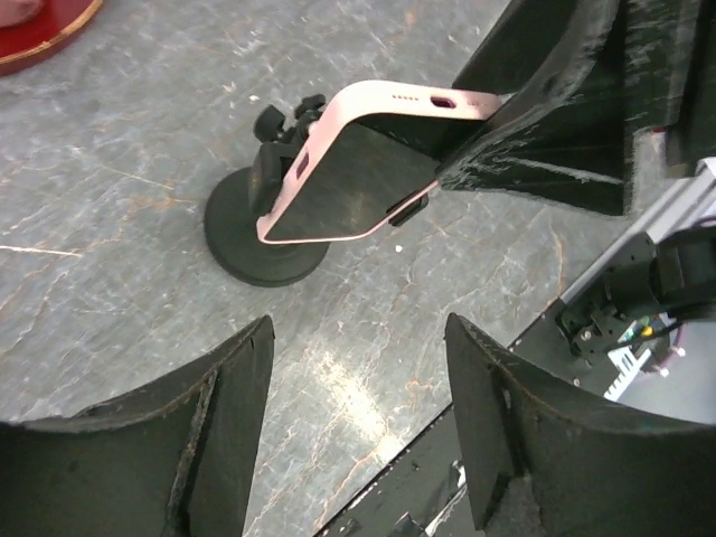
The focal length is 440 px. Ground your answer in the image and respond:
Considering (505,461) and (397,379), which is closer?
(505,461)

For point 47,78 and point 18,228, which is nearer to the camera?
point 18,228

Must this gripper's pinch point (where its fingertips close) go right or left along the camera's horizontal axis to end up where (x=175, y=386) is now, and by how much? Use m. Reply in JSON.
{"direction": "left", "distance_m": 0.037}

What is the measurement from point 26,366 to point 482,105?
350mm

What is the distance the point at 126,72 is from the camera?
387 mm

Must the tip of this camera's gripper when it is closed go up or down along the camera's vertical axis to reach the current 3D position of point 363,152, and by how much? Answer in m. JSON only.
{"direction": "up", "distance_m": 0.064}

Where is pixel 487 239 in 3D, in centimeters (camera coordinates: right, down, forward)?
(13.4, -3.3, 48.1)

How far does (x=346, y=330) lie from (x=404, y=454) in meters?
0.123

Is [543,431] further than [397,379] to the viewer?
No

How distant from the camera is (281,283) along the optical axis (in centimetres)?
38.5

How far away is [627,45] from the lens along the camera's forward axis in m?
0.102

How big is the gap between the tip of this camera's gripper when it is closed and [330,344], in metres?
0.251

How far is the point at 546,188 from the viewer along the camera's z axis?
7.07 inches

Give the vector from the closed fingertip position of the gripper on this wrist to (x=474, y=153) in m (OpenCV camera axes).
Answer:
(0.045, -0.064, 0.021)

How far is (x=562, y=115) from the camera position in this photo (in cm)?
14.2

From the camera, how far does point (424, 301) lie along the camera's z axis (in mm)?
436

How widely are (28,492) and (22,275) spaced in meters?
0.354

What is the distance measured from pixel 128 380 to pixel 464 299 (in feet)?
1.028

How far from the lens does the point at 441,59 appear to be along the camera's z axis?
0.520m

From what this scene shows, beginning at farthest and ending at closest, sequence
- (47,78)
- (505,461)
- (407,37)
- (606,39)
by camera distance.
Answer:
(407,37) → (47,78) → (606,39) → (505,461)

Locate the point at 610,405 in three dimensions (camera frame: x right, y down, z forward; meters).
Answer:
(0.043, 0.024, 0.077)

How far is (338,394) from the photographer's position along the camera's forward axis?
0.386m

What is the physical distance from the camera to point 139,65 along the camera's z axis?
0.393 metres

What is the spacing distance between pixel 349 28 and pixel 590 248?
0.382m

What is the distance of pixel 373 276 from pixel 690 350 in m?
0.435

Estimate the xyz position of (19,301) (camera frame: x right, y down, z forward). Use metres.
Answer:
(-0.254, 0.023, 0.320)

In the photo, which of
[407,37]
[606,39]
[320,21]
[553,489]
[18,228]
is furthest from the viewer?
[407,37]
